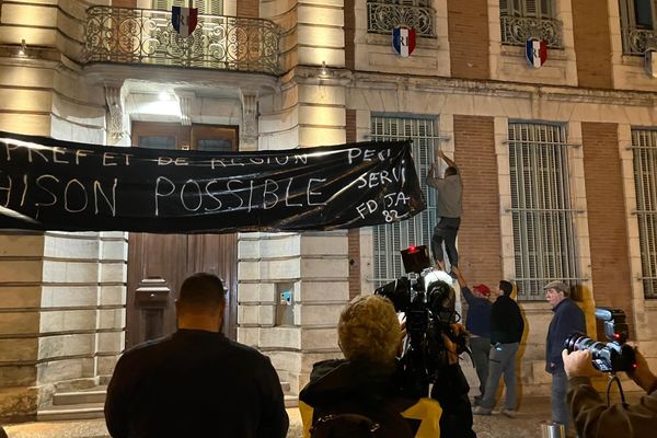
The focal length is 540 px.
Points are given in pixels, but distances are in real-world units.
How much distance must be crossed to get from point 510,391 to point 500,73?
606 cm

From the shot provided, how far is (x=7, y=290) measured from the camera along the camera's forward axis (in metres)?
7.83

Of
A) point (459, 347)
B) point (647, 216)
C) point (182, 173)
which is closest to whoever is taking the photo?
point (459, 347)

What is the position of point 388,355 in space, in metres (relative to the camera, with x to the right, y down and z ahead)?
(0.27, 0.62, 2.45)

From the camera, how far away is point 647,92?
36.5 feet

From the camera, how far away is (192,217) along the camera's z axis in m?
7.54

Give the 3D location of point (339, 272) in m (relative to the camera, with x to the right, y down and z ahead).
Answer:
(0.19, 0.88, 8.94)

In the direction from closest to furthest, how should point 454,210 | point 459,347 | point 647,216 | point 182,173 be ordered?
1. point 459,347
2. point 182,173
3. point 454,210
4. point 647,216

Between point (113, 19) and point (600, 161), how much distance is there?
952 cm

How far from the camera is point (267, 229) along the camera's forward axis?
25.3 ft

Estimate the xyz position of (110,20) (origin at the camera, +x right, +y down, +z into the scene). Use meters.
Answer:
(-3.69, -3.36, 9.08)

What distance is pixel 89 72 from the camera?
28.7 ft

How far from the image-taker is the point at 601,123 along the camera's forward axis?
10930 millimetres

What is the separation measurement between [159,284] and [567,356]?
795 centimetres

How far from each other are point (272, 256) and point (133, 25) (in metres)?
4.55

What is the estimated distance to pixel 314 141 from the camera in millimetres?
9070

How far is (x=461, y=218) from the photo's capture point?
9.92m

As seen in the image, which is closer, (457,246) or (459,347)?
(459,347)

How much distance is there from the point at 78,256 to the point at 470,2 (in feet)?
28.3

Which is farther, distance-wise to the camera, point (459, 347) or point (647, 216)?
point (647, 216)

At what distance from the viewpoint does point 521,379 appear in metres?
9.53

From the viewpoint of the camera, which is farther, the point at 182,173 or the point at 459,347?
the point at 182,173

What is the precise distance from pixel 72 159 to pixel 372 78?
5.25 m
